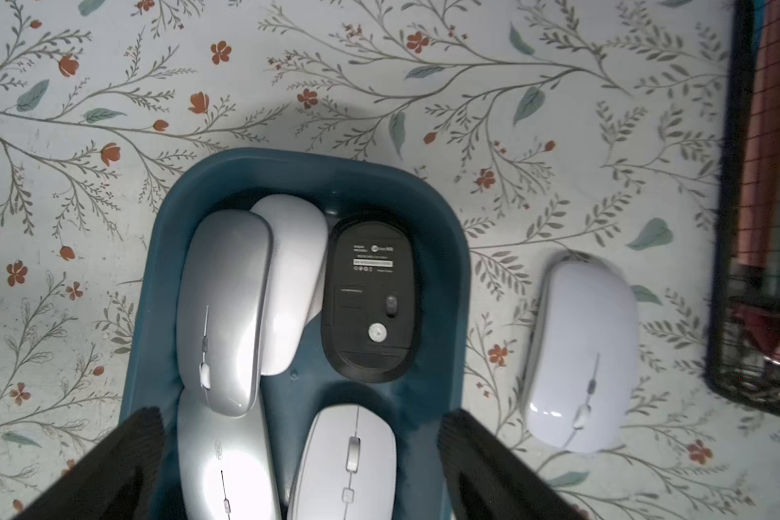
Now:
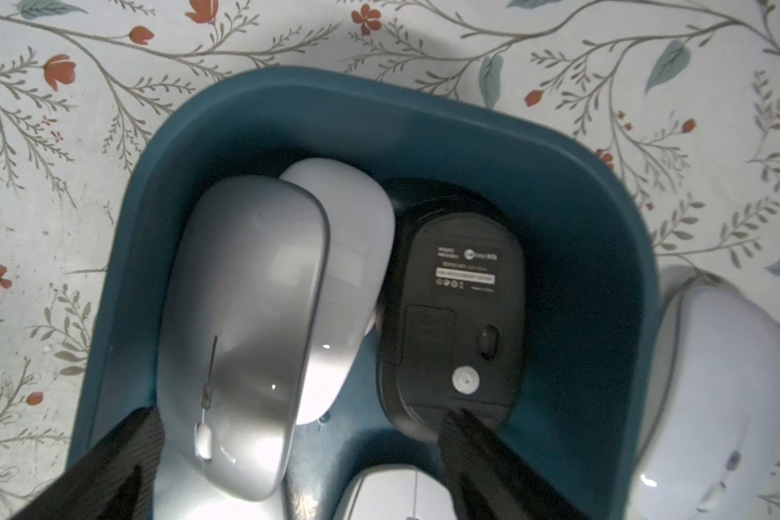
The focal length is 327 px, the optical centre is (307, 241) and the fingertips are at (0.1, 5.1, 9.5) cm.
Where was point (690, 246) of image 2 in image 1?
[562, 233]
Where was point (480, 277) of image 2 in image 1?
[383, 263]
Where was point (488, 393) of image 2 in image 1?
[393, 340]
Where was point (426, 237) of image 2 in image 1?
[345, 239]
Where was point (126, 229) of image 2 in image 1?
[154, 251]
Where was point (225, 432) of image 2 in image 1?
[217, 367]
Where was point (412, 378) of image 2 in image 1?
[342, 334]
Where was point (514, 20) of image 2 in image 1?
[411, 86]
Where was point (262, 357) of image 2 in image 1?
[235, 319]
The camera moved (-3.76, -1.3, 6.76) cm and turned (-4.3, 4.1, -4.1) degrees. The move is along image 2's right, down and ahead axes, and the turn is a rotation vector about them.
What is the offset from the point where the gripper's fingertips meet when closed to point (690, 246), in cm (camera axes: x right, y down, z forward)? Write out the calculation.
Same point in image 1: (562, 233)
Lens distortion: small
Without the rotation = (562, 233) rotated by (4.3, -4.1, 4.1) degrees = (528, 226)
Disparity in x = 528 - 690 = -162 px
Pixels from centre = 528 - 307 = 221 px
Depth = (focal length × move right - pixels from centre × move ahead) / disparity = (327 × (-3.76) - 221 × 6.76) / (-162) = (-1229.52 - 1493.96) / (-162) = -2723.48 / (-162) = 16.8 cm
Right of the camera = (x - centre x) × depth / focal length = (690 - 307) × 16.8 / 327 = 19.7 cm
Down from the camera = (y - centre y) × depth / focal length = (246 - 241) × 16.8 / 327 = 0.3 cm
From the fingertips = (right, down, depth) - fingertips = (19.7, 0.3, 16.8) - (0.1, 5.1, 9.5) = (19.6, -4.8, 7.3) cm
Between the fingers? no
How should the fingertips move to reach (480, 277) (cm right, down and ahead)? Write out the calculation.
Same point in image 1: (383, 263)
Lens distortion: small
Without the rotation = (383, 263) rotated by (4.3, -4.1, 4.1) degrees = (358, 243)
Disparity in x = 358 - 480 = -122 px
Pixels from centre = 358 - 307 = 51 px
Depth = (focal length × move right - pixels from centre × move ahead) / disparity = (327 × (-3.76) - 51 × 6.76) / (-122) = (-1229.52 - 344.76) / (-122) = -1574.28 / (-122) = 12.9 cm
Right of the camera = (x - centre x) × depth / focal length = (480 - 307) × 12.9 / 327 = 6.8 cm
Down from the camera = (y - centre y) × depth / focal length = (277 - 241) × 12.9 / 327 = 1.4 cm
From the fingertips = (right, down, depth) - fingertips = (6.8, 1.4, 12.9) - (0.1, 5.1, 9.5) = (6.7, -3.7, 3.4) cm
Between the fingers? no
